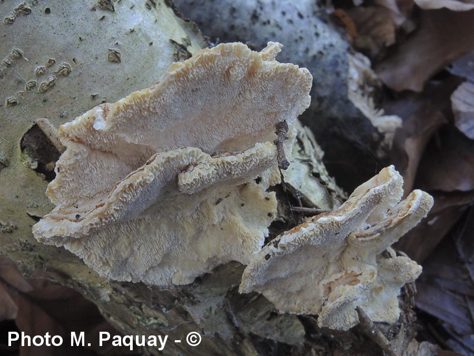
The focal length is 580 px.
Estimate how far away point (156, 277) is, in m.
0.20
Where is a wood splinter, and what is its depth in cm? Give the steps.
Position in the image: (279, 144)
Endpoints: (280, 122), (283, 170)
Size in pixels = √((283 - 280)² + (170 - 122)²) = 48 px
True size ≈ 1.5 cm
Distance from the camera = focal length · true size / size in pixels = 580 · 1.5 / 48 = 18.1 cm
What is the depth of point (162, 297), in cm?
21.7
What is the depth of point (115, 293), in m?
0.22
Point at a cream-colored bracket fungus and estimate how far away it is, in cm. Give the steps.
Position in the image: (176, 169)
Endpoints: (75, 253), (298, 67)
Size in pixels = √((298 - 75)² + (253 - 67)²) = 290 px
True size ≈ 8.8 cm
Distance from the camera = focal length · true size / size in pixels = 580 · 8.8 / 290 = 17.6 cm
